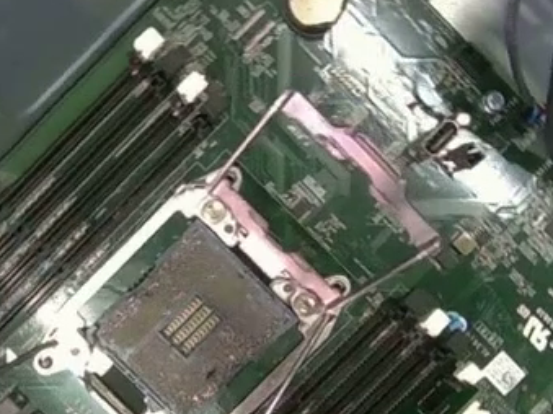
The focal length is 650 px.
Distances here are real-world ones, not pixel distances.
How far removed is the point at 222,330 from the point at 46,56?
0.358ft

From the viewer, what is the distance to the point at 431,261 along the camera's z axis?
0.240m

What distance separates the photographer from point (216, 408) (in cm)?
23.0

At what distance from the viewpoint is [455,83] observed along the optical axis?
0.799 ft

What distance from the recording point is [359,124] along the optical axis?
0.788ft

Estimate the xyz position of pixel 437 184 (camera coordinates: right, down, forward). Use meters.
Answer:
(0.059, -0.008, 0.241)

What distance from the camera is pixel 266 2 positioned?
24.0 centimetres

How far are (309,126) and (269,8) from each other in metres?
0.044

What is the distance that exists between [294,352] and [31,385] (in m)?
0.097

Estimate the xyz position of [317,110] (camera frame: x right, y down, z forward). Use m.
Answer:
(0.015, -0.035, 0.239)

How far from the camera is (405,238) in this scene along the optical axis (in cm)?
24.0

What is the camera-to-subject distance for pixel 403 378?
232 millimetres

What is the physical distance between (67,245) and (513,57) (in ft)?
0.592

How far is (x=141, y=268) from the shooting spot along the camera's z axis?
230 millimetres

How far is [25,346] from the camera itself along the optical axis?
0.748 ft

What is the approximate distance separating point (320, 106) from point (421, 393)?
0.360 feet

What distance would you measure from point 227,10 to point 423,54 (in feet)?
0.239

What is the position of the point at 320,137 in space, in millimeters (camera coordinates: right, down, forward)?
(16, -25, 239)
